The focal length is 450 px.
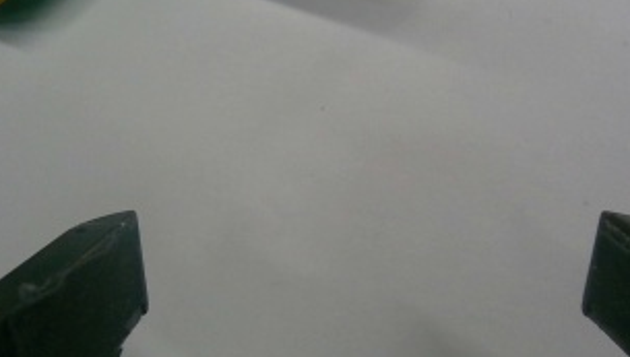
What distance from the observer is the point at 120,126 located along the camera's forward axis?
204 mm

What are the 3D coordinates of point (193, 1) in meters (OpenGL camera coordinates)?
(-0.068, 0.100, -0.258)

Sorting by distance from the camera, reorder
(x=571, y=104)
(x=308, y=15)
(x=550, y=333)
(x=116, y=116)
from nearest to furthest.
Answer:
(x=550, y=333) < (x=571, y=104) < (x=116, y=116) < (x=308, y=15)

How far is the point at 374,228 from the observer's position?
6.31 inches

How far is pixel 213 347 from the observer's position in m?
0.14

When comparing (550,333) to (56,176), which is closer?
(550,333)

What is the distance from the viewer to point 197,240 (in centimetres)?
16.5

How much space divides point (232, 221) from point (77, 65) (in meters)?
0.14

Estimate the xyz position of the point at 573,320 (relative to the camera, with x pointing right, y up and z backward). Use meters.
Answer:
(0.080, -0.044, -0.134)

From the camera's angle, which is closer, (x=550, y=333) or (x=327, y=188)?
(x=550, y=333)

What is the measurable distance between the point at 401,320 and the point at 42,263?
0.10 metres

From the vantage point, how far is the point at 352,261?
0.15 metres

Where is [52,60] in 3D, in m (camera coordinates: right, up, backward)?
(-0.137, 0.061, -0.239)

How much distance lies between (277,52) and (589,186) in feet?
0.49

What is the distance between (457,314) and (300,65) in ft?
0.44

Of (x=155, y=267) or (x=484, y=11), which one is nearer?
(x=155, y=267)

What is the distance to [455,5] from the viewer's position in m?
0.23

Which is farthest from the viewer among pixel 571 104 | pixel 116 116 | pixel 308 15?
pixel 308 15

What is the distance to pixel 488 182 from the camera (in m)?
0.17

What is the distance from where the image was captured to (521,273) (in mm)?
145

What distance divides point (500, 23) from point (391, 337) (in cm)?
16.3

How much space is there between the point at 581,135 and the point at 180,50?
0.19 m

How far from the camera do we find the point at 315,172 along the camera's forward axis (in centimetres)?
17.8
